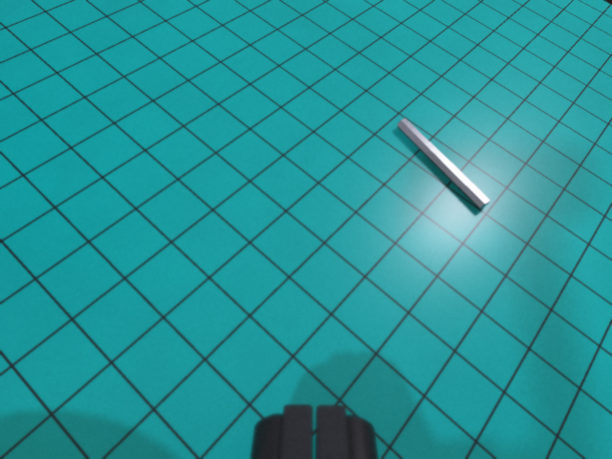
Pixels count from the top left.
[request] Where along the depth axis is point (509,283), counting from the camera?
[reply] 141 millimetres.
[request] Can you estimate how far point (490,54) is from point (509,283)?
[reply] 121 millimetres.
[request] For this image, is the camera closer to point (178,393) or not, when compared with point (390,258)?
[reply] Yes.
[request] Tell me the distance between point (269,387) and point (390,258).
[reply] 56 millimetres.
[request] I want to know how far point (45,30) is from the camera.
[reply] 173 millimetres.
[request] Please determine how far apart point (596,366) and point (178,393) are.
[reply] 123 millimetres.
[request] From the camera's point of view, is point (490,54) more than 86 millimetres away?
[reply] Yes.
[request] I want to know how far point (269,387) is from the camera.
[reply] 115 millimetres.
